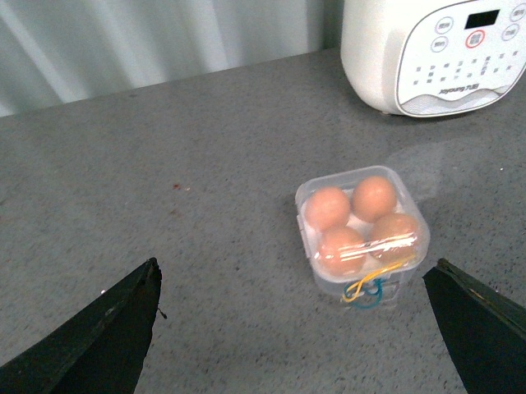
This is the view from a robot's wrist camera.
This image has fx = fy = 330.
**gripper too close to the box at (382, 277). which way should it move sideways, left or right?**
left

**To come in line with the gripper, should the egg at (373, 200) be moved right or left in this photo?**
left

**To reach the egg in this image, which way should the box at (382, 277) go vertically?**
up

